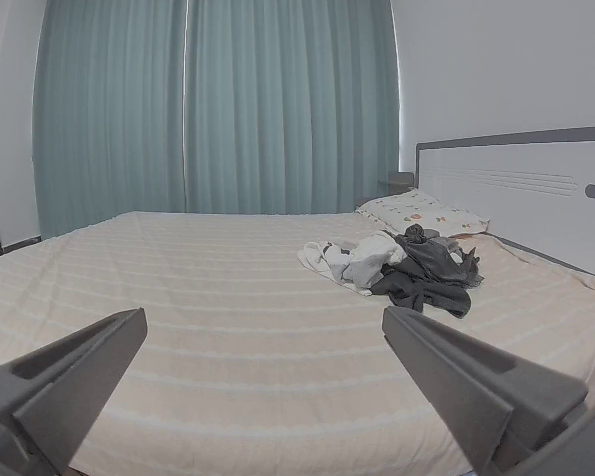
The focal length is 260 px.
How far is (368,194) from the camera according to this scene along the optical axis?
2.07m

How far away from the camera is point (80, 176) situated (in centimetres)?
176.9

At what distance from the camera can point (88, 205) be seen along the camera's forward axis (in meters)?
1.86

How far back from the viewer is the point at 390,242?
82.8cm

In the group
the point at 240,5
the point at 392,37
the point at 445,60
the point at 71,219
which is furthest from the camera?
the point at 71,219

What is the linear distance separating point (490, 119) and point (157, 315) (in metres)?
1.45

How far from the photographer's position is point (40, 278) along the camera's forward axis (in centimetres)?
56.9

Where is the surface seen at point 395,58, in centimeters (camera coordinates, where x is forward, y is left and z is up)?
(172.8, -84.5, 139.6)

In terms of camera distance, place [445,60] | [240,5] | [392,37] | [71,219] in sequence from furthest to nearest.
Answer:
[71,219], [392,37], [240,5], [445,60]

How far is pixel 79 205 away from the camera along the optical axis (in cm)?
184.7

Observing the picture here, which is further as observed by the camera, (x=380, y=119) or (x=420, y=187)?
(x=380, y=119)

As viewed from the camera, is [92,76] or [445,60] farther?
[92,76]

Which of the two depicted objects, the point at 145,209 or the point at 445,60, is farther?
the point at 145,209

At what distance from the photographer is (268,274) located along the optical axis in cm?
80.2

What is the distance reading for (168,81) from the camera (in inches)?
63.84

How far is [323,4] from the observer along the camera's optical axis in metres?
1.55

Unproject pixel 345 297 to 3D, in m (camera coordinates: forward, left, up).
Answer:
(0.681, -0.125, -0.156)

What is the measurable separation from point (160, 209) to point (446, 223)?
1.97m

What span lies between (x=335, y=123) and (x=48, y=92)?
2.69 meters

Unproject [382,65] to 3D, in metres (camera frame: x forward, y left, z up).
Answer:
(1.749, -0.727, 1.335)

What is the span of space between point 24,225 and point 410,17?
375.2 cm

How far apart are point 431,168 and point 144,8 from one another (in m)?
2.58

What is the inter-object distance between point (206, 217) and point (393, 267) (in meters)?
1.20
